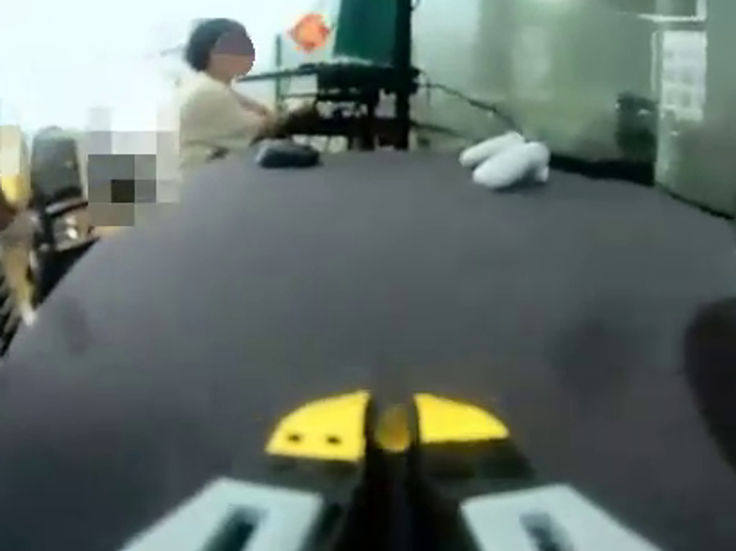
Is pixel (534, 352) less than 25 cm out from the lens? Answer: Yes
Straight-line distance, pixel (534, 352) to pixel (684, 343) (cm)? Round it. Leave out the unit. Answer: 9
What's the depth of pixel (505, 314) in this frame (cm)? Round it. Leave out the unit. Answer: 19
